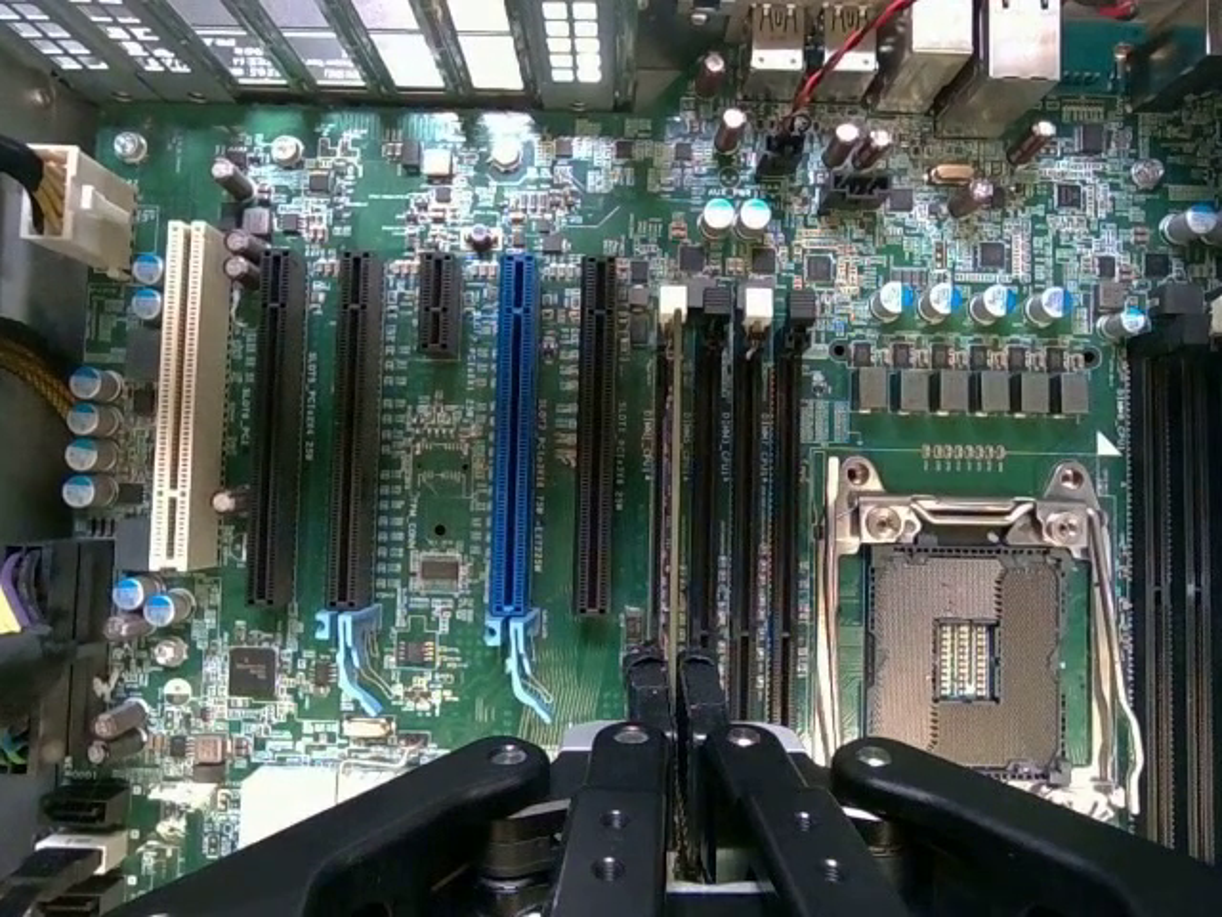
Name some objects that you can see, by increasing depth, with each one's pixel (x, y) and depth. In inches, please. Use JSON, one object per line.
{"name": "white power connector", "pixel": [96, 232], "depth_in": 7.2}
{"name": "green computer motherboard", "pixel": [879, 457], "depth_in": 7.6}

